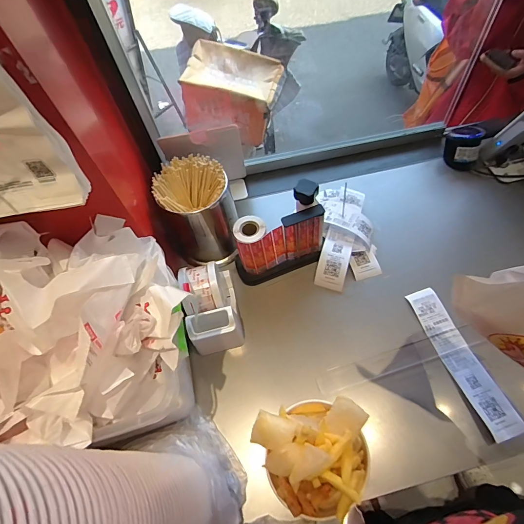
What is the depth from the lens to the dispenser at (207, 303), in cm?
57.2
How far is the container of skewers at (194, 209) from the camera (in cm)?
63.2
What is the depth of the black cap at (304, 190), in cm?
55.8
